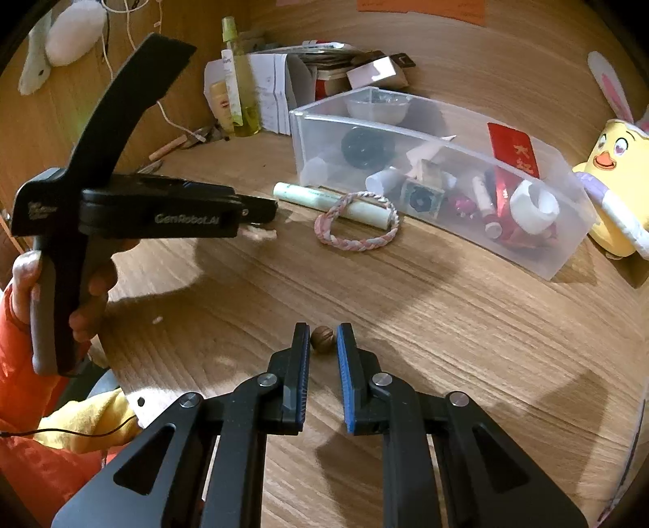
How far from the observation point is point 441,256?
0.170 m

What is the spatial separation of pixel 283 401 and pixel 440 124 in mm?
321

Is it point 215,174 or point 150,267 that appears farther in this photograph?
point 215,174

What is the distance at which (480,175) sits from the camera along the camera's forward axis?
134 millimetres

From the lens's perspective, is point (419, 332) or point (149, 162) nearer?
point (419, 332)

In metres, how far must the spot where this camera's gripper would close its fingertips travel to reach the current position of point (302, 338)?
0.030

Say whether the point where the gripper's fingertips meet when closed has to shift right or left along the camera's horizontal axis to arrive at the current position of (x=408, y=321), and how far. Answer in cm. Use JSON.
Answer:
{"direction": "right", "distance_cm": 5.1}

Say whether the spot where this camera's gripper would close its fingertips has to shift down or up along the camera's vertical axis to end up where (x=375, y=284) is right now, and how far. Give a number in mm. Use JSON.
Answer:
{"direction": "up", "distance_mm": 27}

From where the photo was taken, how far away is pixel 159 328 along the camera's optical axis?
0.144 metres

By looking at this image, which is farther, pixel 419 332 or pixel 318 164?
pixel 318 164

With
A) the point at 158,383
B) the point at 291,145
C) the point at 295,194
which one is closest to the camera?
the point at 158,383

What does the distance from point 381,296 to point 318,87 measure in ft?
1.075

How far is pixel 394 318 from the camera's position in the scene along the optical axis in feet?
0.464

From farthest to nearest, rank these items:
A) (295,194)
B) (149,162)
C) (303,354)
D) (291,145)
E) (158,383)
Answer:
1. (149,162)
2. (291,145)
3. (295,194)
4. (158,383)
5. (303,354)

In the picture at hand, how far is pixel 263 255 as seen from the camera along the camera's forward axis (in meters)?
0.182

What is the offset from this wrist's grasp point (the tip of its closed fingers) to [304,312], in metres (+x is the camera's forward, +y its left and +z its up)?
(0.019, 0.010, 0.011)

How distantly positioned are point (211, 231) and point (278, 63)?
291 millimetres

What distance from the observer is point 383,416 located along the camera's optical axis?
6.2 centimetres

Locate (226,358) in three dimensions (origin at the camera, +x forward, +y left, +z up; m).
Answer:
(0.131, 0.054, -0.051)

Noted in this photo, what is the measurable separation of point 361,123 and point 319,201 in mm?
73

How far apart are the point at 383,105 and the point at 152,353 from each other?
0.358 m

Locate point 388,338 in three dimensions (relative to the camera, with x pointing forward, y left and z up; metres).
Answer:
(0.134, -0.039, -0.039)

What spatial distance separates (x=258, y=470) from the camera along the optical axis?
0.142 feet

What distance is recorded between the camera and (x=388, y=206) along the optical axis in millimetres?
195

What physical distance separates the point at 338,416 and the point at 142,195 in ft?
0.440

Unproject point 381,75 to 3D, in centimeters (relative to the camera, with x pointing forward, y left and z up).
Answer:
(26.6, -8.7, 27.2)

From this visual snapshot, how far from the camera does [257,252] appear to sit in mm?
184
